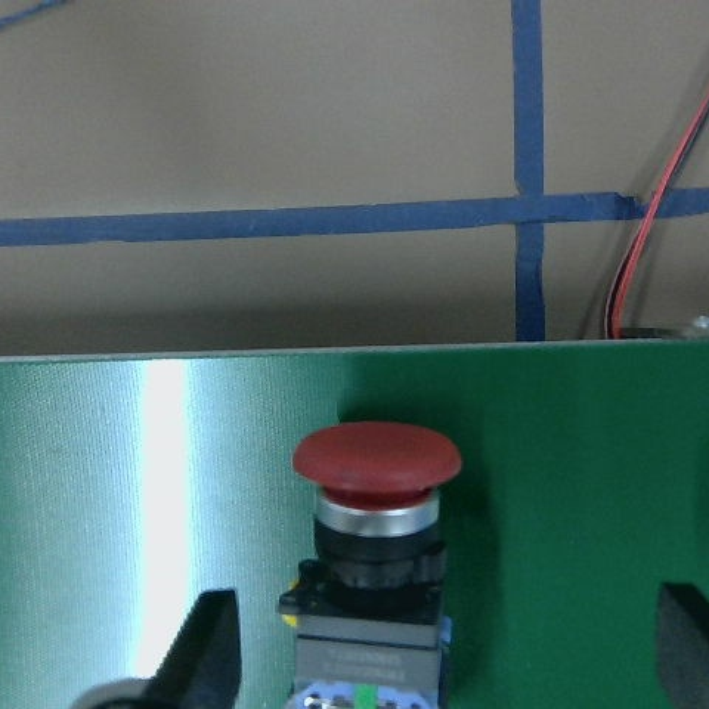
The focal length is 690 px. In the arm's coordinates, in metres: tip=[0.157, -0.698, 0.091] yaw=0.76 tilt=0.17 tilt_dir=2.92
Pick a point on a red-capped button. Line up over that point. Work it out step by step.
Red-capped button: pixel (368, 464)
Spot straight below the gripper: (443, 599)
Offset right in the picture ≈ -0.017 m
Offset up in the picture ≈ 0.033 m
Picture right, in the arm's axes = (cos(yaw), sin(yaw)) = (cos(0.76), sin(0.76)) = (0.725, 0.689)
Picture up, in the arm's axes = (-sin(yaw), cos(yaw)) = (-0.689, 0.725)
Move = offset right × picture right + offset up × picture up = -0.017 × (0.725, 0.689) + 0.033 × (-0.689, 0.725) = (-0.035, 0.012) m
Goal = tip + move = (0.157, -0.698) + (-0.035, 0.012) = (0.122, -0.686) m
Distance to move = √((-0.035)² + 0.012²) = 0.037 m
Already lined up (within 0.02 m)? 0.037 ≥ 0.02, so no
